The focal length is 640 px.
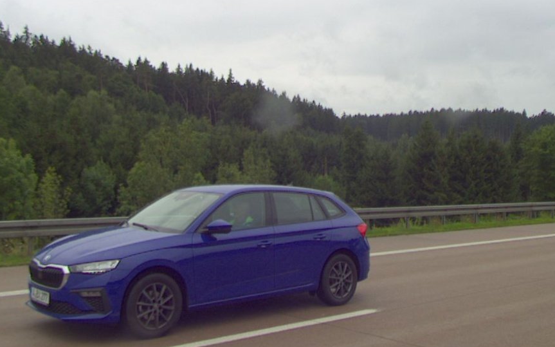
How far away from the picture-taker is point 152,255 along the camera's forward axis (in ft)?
21.2

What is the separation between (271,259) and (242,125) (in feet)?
210

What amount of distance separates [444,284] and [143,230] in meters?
4.64

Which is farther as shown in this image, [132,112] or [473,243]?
[132,112]

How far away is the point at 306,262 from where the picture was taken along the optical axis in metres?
7.49

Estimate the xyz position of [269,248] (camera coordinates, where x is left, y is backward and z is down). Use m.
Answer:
(0.09, -7.12, 0.80)

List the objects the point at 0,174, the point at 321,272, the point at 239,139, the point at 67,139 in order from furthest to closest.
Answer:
the point at 239,139 → the point at 67,139 → the point at 0,174 → the point at 321,272

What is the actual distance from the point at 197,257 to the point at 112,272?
935 mm

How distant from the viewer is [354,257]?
8.14 m

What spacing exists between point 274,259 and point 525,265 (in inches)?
244

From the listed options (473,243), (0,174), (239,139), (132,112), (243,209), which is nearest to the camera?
(243,209)

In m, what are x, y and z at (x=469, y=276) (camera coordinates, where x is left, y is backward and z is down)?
(-3.04, -10.20, 1.58)

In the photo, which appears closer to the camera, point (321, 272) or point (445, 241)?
point (321, 272)

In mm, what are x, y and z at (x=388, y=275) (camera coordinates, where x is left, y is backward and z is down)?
(-1781, -10265, 1564)

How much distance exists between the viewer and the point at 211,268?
6.61m

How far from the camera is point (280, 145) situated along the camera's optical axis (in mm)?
78642

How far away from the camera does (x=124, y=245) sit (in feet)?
22.2

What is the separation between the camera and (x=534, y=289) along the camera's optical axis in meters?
8.94

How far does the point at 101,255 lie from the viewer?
6.89 meters

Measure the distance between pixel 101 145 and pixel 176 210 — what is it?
53857mm

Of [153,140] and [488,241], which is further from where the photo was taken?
[153,140]

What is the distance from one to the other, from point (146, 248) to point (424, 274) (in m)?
5.35

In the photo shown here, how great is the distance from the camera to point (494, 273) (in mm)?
10406
